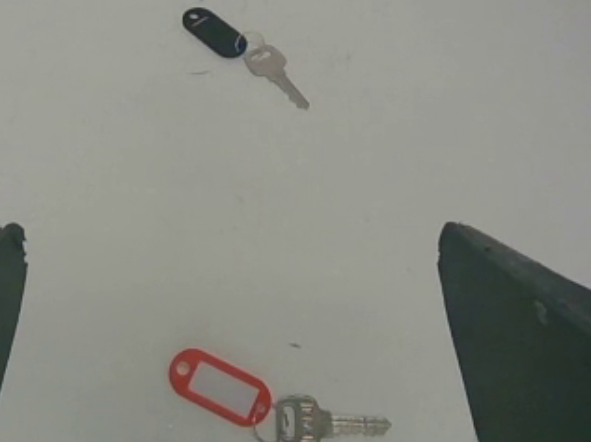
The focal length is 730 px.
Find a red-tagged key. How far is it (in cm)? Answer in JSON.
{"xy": [204, 379], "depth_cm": 32.7}
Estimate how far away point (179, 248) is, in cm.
36.8
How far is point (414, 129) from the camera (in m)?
0.432
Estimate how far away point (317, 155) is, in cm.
41.2
